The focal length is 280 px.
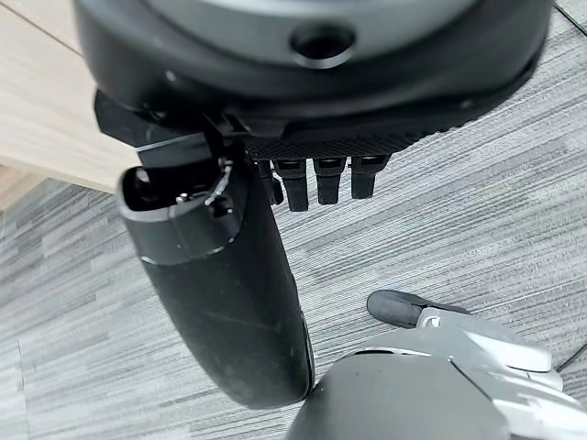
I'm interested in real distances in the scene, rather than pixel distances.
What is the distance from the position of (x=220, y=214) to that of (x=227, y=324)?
0.04 m

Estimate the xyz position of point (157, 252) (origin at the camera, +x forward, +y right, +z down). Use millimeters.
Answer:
(64, -31, 6)

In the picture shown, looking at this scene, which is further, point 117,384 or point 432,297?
point 117,384

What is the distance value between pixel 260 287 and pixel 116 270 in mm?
915

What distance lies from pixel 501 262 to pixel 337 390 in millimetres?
546

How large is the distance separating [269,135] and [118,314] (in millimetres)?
934

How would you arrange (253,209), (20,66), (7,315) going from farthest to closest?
(7,315), (20,66), (253,209)

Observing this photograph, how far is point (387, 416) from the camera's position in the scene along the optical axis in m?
0.10

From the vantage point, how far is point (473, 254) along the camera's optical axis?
53.5cm

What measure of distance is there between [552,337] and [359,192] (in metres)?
0.58

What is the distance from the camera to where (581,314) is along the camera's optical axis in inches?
18.43

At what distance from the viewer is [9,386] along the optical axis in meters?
0.98

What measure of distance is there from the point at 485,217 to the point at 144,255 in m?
0.62

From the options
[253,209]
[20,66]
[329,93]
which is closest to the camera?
[329,93]

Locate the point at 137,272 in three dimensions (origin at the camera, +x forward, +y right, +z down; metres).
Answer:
(0.791, -0.444, 0.127)

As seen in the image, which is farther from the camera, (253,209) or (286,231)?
(286,231)

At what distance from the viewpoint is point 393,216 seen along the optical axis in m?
0.59

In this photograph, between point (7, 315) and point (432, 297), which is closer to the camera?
point (432, 297)

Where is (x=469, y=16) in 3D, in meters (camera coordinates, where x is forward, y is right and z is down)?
(0.042, 0.027, -0.033)

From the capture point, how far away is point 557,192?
50.2cm

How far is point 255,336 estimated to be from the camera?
3.26 inches

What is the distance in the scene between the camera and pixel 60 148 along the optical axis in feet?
1.42

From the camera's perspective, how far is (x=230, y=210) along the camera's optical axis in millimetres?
63
